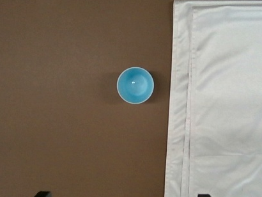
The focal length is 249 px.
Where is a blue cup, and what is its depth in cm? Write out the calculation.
Location: (135, 85)
Edge pixels: (135, 67), (135, 104)
Span in pixels = 104 - 67 = 37 px
Real span ~ 8.2 cm
Distance = focal length * real span / span in pixels = 249 * 8.2 / 37 = 55.2 cm
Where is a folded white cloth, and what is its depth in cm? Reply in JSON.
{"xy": [260, 115], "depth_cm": 59.6}
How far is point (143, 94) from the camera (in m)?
0.59
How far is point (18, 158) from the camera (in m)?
0.62
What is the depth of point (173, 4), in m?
0.57
